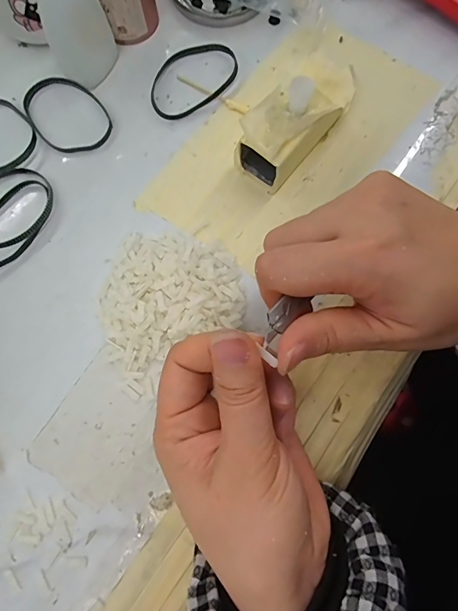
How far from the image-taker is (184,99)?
0.283m

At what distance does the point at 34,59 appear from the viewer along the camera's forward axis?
0.953 ft

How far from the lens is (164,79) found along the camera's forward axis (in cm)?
28.5

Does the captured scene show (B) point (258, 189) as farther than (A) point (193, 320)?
Yes

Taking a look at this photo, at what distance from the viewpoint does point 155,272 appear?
24.2cm

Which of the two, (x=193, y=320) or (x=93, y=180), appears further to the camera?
(x=93, y=180)

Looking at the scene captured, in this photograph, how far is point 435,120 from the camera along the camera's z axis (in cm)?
27.5

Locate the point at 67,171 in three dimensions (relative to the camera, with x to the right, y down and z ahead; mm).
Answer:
(-109, -91, 270)

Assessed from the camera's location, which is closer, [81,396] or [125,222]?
[81,396]

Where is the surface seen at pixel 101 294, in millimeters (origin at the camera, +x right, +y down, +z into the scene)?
(-79, -7, 247)

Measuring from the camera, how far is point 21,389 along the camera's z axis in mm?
240

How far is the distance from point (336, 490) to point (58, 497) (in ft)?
0.496

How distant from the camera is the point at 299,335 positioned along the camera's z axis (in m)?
0.158

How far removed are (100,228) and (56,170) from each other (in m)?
0.053

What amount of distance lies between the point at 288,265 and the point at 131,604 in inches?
7.51

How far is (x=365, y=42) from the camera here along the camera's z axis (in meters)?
0.292

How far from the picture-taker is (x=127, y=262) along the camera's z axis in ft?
0.823

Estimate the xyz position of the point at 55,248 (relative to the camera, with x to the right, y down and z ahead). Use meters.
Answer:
(-0.112, -0.037, 0.259)

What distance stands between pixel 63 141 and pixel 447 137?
26.2cm

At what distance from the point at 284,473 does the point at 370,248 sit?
94 millimetres

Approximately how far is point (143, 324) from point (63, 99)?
178 millimetres
